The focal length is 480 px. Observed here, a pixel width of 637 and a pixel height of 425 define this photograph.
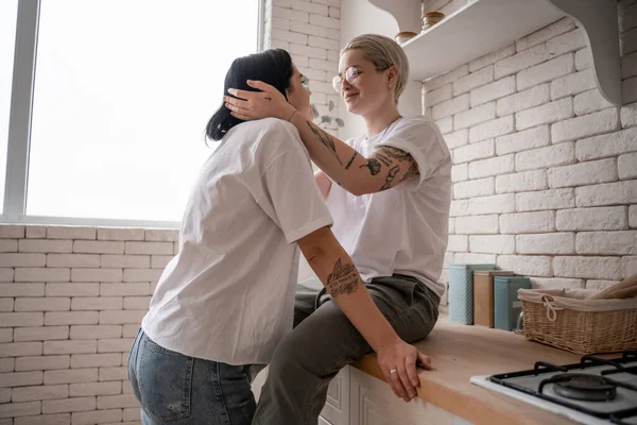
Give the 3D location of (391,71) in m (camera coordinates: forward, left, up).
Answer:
(1.75, -0.26, 0.51)

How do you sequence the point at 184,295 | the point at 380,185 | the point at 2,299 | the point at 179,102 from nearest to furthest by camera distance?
the point at 184,295 < the point at 380,185 < the point at 2,299 < the point at 179,102

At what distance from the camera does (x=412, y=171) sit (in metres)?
1.46

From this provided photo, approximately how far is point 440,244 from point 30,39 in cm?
255

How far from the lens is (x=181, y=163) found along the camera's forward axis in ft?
10.1

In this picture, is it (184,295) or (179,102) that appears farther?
(179,102)

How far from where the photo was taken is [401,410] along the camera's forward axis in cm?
119

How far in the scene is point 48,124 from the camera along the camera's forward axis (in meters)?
2.77

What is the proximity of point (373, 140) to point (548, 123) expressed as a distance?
0.67 m

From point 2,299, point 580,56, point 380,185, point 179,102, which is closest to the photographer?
point 380,185

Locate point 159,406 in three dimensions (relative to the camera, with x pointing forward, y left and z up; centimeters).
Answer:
(109, 36, -44)

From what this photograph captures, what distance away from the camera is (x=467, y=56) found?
2.14 metres

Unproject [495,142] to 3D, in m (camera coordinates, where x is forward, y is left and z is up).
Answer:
(2.04, -0.74, 0.29)

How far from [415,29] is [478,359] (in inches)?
65.6

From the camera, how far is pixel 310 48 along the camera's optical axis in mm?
3227

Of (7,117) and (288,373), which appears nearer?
(288,373)

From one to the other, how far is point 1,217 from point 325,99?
203 cm

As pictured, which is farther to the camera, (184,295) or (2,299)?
(2,299)

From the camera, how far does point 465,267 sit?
1.95 meters

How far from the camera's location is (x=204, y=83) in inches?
125

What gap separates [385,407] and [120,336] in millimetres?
1883

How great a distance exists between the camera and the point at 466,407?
0.96 metres

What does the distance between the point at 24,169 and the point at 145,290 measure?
94 centimetres
